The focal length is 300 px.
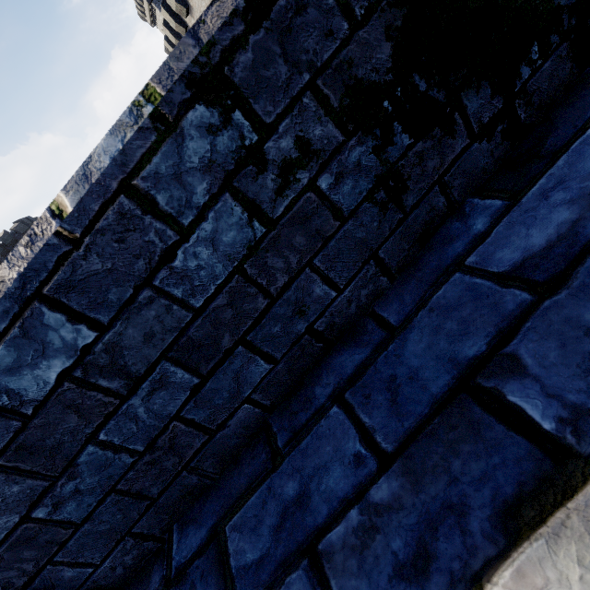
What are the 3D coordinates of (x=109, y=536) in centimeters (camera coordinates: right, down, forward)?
(-74, 97, 118)

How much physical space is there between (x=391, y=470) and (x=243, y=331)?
62 cm

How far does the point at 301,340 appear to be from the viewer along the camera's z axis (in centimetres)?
116

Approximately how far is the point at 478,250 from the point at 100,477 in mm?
1569

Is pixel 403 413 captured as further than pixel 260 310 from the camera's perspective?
No

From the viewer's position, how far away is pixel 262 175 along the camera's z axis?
2.89 feet

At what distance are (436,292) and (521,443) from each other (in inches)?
19.5

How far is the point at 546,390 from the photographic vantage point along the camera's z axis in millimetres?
689

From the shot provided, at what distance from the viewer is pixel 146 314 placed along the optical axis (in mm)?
910

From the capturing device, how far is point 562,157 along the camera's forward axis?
100cm

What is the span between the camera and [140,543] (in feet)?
4.10

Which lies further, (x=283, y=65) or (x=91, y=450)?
(x=91, y=450)

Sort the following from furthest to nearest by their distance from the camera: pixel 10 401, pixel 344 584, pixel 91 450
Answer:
pixel 91 450, pixel 10 401, pixel 344 584

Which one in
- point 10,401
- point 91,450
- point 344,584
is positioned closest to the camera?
point 344,584

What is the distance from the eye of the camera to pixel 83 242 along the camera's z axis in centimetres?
78

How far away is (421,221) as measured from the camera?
3.77 feet

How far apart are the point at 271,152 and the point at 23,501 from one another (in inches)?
55.2

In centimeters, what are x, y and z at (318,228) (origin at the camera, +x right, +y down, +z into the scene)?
(8, -23, 101)

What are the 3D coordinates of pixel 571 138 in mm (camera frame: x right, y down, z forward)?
(976, -552, 1043)

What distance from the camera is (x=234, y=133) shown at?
2.67 ft

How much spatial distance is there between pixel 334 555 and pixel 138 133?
1.22 meters

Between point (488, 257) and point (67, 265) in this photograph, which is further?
point (488, 257)

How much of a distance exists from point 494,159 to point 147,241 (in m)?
1.30
